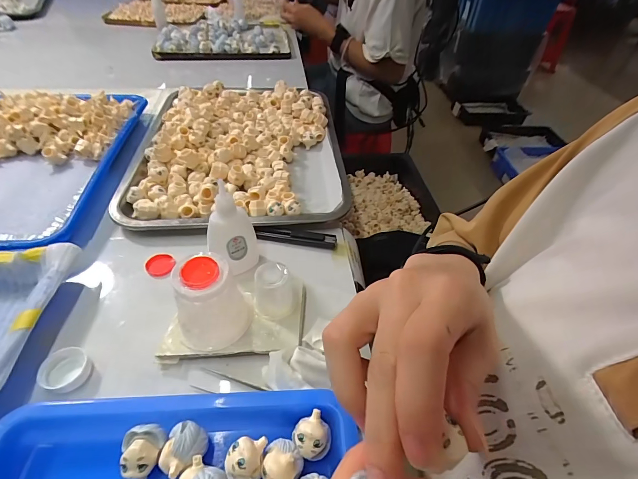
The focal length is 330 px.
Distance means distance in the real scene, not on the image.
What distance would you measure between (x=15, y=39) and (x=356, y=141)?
2.972ft

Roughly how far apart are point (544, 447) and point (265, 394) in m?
0.157

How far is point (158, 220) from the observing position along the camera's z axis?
34.1cm

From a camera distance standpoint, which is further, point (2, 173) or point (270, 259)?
point (2, 173)

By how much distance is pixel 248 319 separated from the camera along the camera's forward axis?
0.885ft

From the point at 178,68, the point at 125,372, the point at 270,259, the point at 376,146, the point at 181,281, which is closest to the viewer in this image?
the point at 181,281

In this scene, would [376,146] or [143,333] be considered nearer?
[143,333]

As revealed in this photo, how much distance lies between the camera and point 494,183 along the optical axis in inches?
80.51

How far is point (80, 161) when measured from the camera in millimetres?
424

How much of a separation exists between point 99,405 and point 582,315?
282 mm

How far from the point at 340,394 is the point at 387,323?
0.037m

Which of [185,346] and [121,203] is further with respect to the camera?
[121,203]

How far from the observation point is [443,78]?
253.6cm

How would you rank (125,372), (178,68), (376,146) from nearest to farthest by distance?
(125,372)
(178,68)
(376,146)

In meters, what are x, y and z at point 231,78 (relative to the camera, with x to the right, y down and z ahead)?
(-0.209, -0.382, 0.795)

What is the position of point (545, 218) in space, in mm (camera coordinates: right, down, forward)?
(167, -15, 246)

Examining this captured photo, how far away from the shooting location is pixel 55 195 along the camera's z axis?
0.381 meters

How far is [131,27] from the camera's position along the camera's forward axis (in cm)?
84.6

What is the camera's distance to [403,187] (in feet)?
2.547

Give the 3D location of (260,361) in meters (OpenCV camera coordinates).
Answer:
(-0.045, 0.093, 0.256)

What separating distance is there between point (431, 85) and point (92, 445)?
280.5 cm

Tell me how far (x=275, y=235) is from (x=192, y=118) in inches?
8.92

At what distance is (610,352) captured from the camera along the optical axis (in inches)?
5.85
